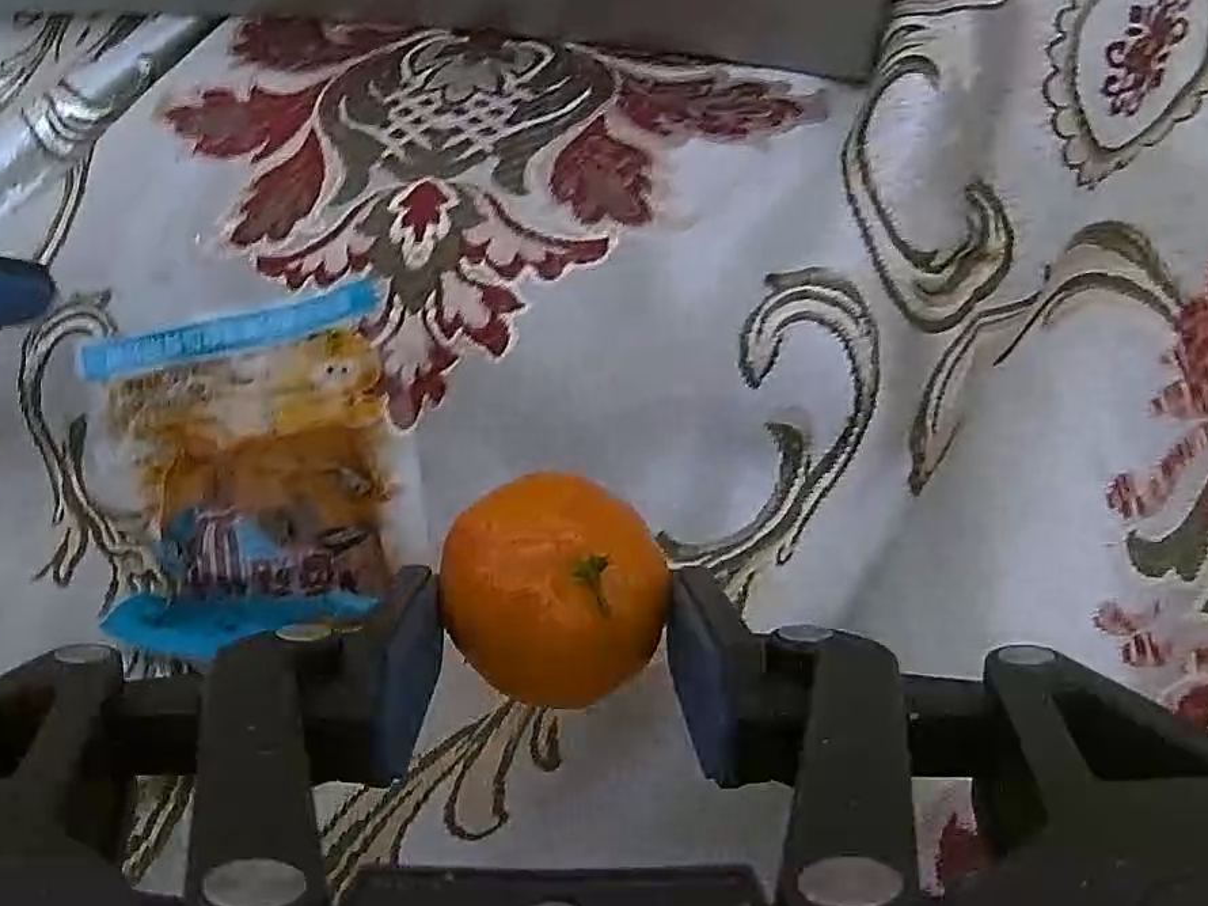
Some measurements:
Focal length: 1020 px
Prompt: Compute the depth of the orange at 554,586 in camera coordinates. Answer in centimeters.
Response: Approximately 13.3 centimeters.

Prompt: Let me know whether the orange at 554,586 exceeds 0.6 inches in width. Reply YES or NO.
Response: YES.

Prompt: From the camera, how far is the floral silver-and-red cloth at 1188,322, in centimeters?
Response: It's roughly 14.5 centimeters from the lens.

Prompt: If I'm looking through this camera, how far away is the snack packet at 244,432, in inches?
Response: The depth is 8.9 inches.

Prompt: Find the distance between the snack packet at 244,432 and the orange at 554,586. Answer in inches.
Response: Approximately 4.7 inches.

